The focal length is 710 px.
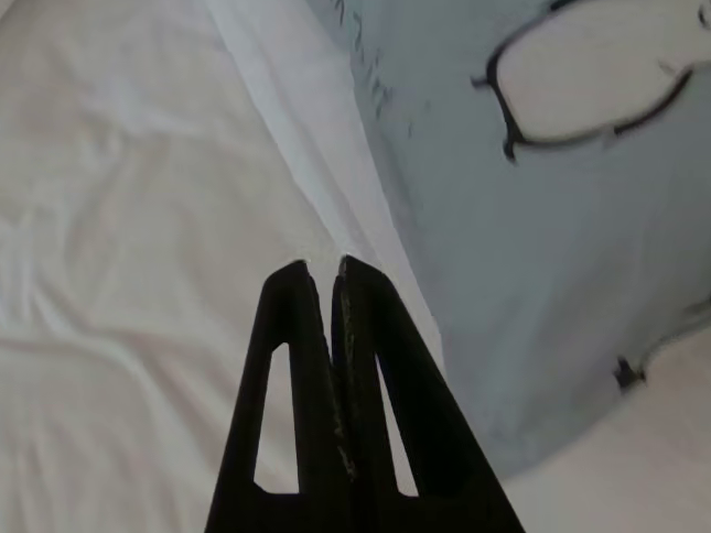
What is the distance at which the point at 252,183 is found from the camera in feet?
1.904

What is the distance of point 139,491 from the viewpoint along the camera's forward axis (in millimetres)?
484

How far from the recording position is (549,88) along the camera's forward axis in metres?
0.336

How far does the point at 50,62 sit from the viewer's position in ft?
2.155

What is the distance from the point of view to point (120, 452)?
1.629 ft

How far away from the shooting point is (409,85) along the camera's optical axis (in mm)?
386

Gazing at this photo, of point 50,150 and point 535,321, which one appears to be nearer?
point 535,321

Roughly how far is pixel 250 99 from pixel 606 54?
0.353 m

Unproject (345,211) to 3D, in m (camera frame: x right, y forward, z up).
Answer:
(-0.009, 0.513, 0.038)

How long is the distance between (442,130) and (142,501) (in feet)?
1.059

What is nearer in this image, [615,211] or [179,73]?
[615,211]

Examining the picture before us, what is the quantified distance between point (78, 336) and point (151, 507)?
0.487 ft

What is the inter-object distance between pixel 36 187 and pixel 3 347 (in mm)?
146

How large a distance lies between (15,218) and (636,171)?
1.607 ft

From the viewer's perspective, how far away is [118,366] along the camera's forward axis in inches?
20.68

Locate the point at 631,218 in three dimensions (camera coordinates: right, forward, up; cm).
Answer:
(11.7, 32.4, 2.0)

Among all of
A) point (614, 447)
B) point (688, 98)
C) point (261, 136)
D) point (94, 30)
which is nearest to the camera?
point (688, 98)

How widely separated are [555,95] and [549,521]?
229mm

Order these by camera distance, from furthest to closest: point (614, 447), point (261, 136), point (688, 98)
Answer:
point (261, 136), point (614, 447), point (688, 98)

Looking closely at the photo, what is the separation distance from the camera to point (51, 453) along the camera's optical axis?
500 millimetres

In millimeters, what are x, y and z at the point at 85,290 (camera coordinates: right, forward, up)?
(-218, 555, -19)

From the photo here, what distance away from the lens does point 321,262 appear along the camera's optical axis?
0.539 metres
